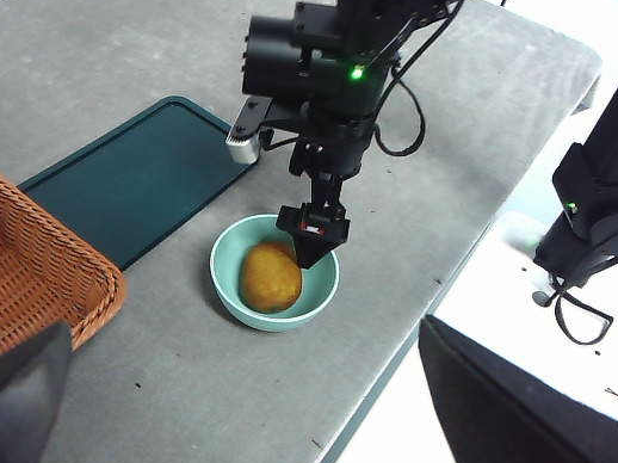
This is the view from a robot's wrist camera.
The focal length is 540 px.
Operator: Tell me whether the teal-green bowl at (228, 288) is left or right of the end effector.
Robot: Left
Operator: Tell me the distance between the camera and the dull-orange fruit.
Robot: 19.9 in
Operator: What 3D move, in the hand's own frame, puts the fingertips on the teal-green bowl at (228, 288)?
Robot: 0.8 in left, 7.5 in down and 14.2 in forward
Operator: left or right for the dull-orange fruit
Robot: Right
